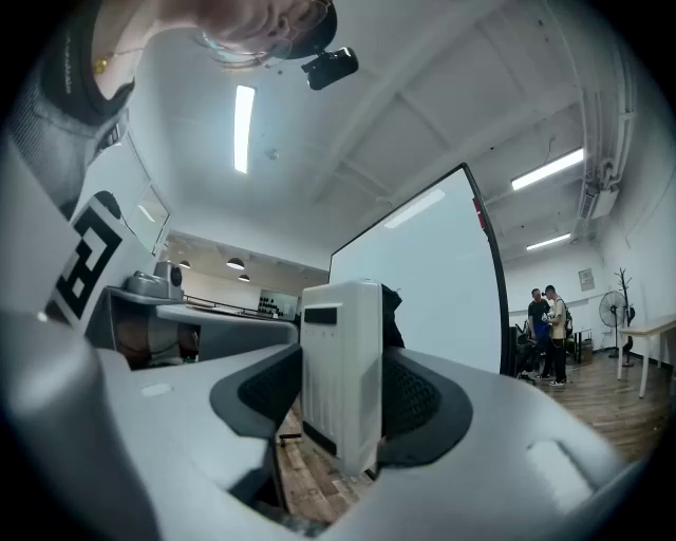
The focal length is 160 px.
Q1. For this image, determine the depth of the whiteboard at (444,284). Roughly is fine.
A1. 52 cm

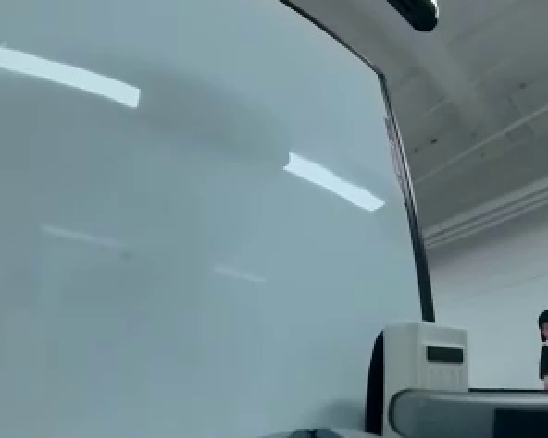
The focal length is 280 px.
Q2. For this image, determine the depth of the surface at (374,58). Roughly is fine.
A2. 232 cm

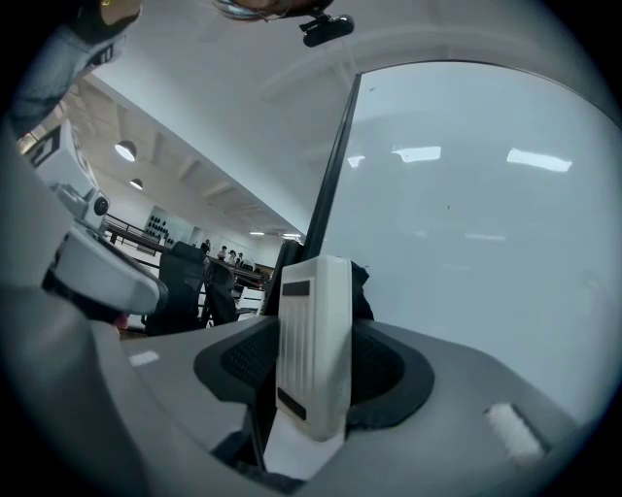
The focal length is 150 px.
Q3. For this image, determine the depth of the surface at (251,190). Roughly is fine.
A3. 227 cm

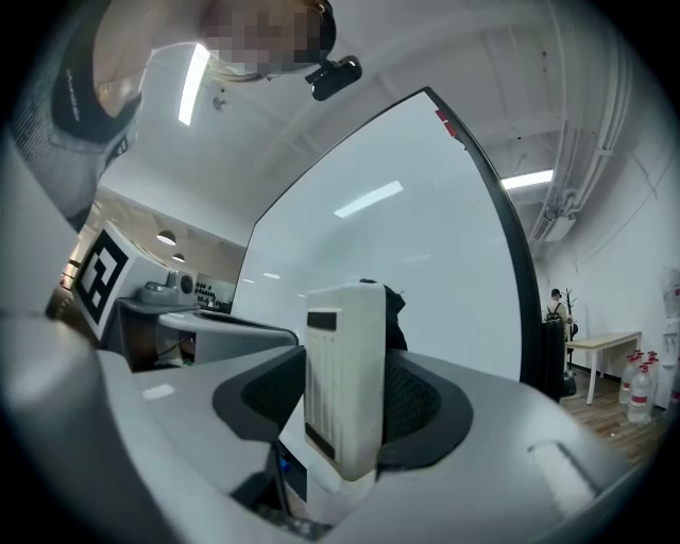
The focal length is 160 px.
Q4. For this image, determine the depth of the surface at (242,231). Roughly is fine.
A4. 287 cm

